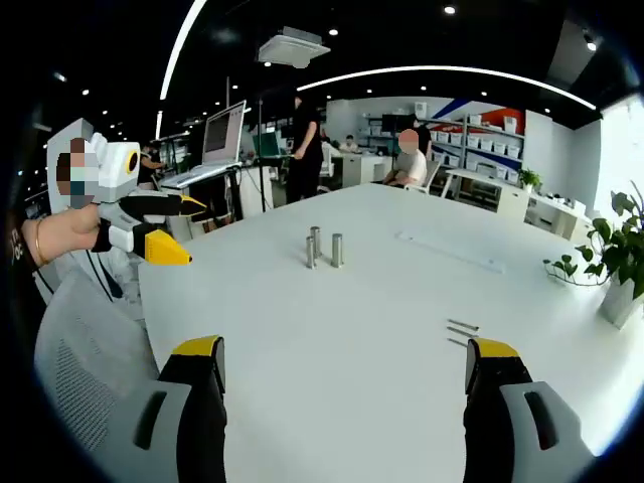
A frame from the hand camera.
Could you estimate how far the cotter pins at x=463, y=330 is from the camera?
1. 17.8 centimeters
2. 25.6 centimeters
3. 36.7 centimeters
2

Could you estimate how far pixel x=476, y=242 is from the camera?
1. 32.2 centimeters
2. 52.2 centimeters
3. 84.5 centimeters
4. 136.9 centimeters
2

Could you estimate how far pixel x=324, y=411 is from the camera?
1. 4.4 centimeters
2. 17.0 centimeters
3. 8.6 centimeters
2

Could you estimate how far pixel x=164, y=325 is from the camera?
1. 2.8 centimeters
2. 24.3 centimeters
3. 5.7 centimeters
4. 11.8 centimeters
2

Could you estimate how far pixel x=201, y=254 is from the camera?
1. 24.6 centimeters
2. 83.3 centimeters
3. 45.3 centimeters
3

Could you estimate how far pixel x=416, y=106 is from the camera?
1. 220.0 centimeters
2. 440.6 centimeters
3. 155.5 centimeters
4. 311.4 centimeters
2

